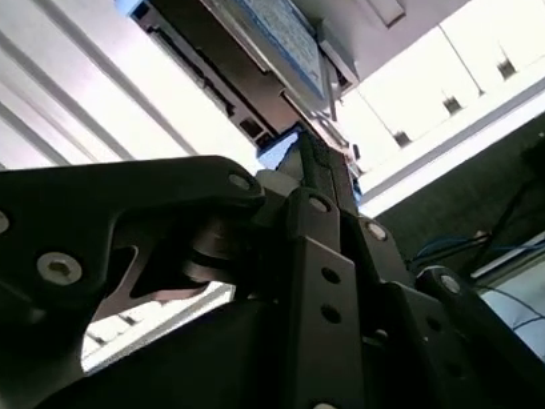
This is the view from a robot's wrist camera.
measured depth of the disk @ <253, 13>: 21 cm.
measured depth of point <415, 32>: 31 cm.
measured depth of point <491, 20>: 32 cm.
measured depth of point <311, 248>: 10 cm.
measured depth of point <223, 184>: 11 cm.
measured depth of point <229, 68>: 18 cm.
